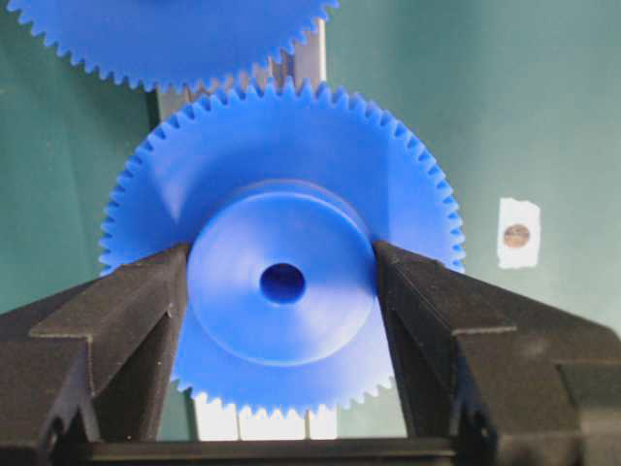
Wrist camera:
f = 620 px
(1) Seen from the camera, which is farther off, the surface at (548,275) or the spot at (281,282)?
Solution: The surface at (548,275)
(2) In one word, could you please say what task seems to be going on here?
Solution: Assembly
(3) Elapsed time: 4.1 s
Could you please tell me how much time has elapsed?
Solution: The elapsed time is 4.1 s.
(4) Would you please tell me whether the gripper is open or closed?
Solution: The gripper is closed around the round blue hub.
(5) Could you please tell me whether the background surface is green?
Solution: Yes, the background surface is green.
